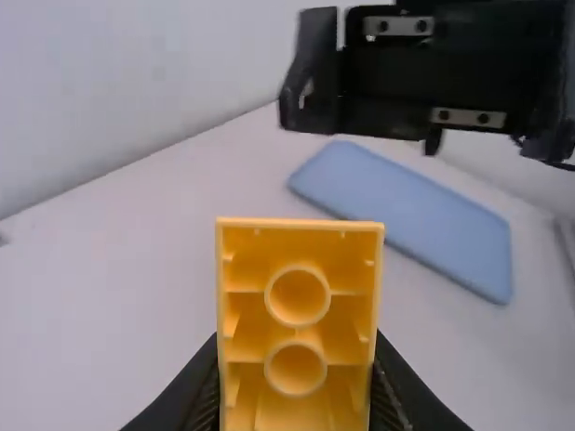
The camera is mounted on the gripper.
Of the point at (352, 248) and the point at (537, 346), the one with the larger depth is the point at (537, 346).
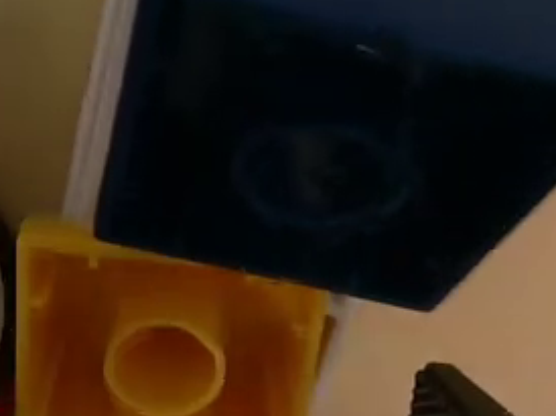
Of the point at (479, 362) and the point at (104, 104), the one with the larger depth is the point at (479, 362).
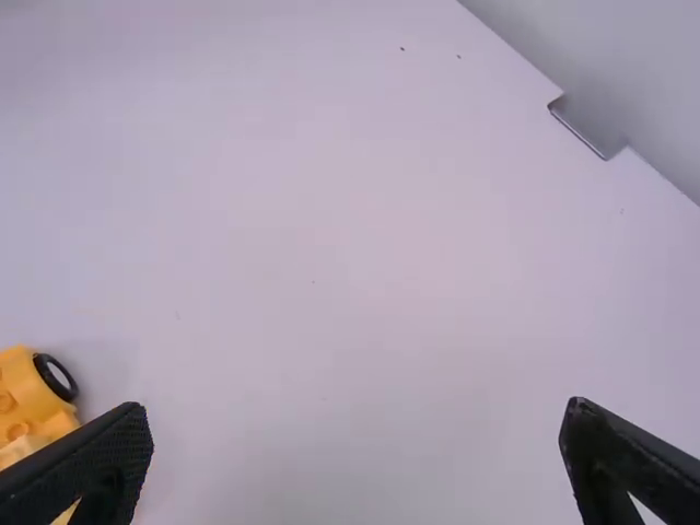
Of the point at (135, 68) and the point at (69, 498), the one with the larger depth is the point at (135, 68).
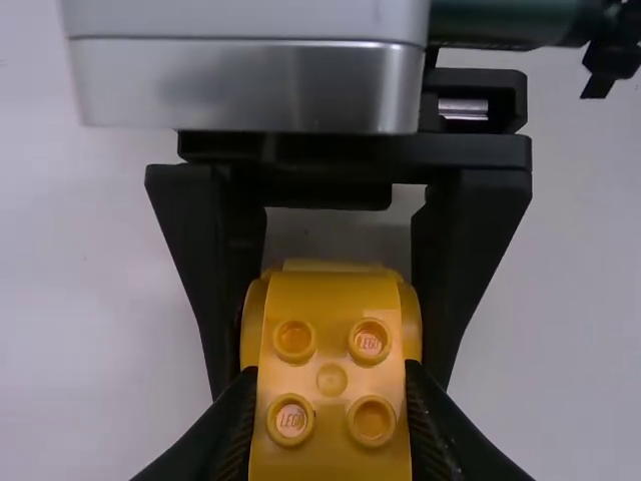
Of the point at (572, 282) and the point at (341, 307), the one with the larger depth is the point at (572, 282).
